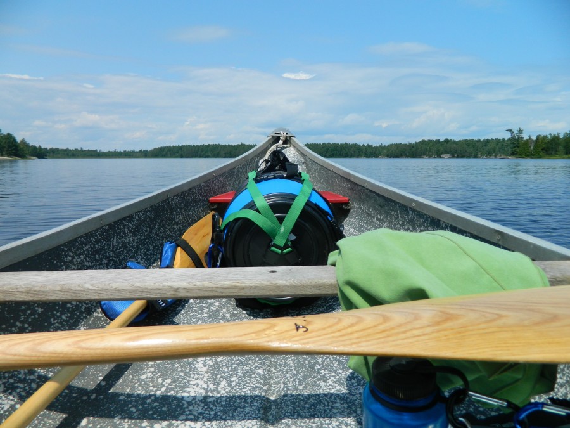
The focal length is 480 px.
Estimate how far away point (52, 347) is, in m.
0.455
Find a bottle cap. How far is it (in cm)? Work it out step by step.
Position in the image: (404, 378)
Endpoints: (372, 373), (436, 383)
Apparent size = sqrt((436 - 372)**2 + (383 - 373)**2) = 65 px
Actual size ~ 6.6 cm
Depth = focal length * actual size / apparent size = 480 * 6.6 / 65 = 48.7 cm
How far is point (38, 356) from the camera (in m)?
0.450
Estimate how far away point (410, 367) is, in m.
0.490
